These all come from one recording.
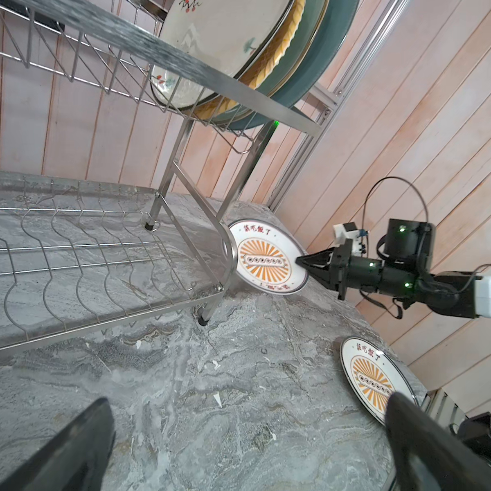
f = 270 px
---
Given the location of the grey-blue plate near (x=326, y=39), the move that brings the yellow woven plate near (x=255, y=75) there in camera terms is 65 mm to the right, 30 mm up and 2 mm back.
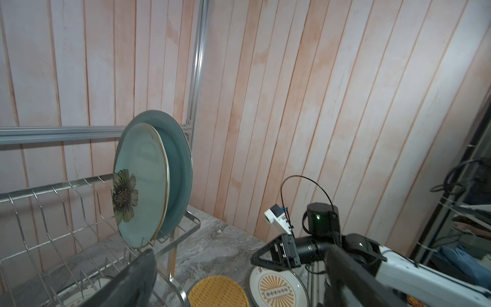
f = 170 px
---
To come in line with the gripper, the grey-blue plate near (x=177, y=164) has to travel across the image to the right.
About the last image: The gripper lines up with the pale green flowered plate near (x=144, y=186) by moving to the left.
